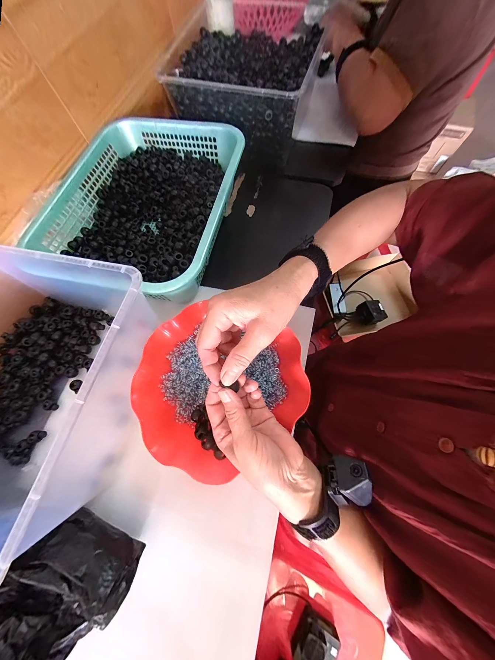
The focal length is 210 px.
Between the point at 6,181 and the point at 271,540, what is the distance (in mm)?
643

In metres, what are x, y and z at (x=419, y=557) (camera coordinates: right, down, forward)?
(0.153, 0.203, 0.190)

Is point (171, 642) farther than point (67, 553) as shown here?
Yes

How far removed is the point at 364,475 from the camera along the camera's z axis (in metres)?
0.20

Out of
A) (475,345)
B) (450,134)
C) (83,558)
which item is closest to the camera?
(475,345)

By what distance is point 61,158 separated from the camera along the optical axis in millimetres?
381

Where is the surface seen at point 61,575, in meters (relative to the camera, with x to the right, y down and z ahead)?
(-0.188, 0.248, 0.216)

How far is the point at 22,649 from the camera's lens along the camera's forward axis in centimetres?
22.2

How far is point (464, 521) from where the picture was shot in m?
0.17

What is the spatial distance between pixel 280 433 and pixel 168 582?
0.25 m

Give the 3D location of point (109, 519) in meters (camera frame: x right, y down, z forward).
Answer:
(-0.177, 0.244, 0.275)

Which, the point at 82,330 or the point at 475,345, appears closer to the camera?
the point at 475,345

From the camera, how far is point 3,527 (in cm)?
21.5

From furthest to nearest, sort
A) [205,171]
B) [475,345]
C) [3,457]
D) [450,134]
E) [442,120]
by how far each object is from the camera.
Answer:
[450,134]
[442,120]
[205,171]
[3,457]
[475,345]

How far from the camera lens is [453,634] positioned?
0.16 meters

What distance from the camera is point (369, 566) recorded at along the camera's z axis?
22.1cm

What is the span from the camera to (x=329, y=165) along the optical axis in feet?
1.89

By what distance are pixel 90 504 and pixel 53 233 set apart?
0.42 metres

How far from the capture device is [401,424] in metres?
0.24

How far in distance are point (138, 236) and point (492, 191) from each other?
1.684ft

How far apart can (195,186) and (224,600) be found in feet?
2.10

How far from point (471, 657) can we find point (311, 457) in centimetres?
24.2

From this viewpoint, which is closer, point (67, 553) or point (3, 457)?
point (67, 553)
